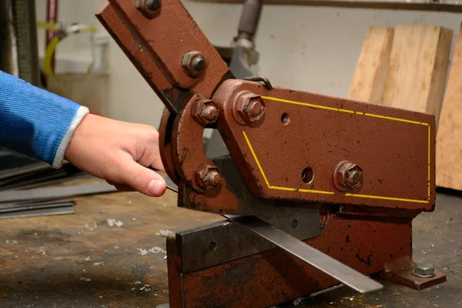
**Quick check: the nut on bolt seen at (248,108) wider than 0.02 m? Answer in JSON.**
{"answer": true}

